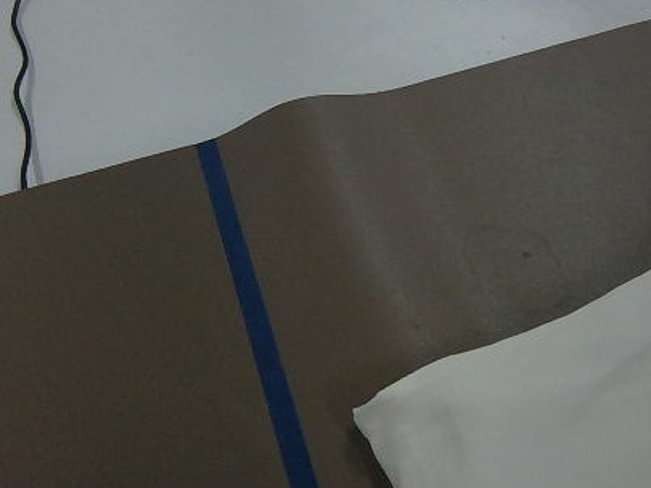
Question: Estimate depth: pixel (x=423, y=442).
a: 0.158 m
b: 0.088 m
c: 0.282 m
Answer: c

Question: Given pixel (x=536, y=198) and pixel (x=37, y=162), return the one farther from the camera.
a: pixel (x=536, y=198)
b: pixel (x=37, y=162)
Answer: b

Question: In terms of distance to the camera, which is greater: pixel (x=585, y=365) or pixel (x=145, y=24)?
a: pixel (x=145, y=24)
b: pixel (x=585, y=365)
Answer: a

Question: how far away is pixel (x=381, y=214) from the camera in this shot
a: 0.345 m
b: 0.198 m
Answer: a

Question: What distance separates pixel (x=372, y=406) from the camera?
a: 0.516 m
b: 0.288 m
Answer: b

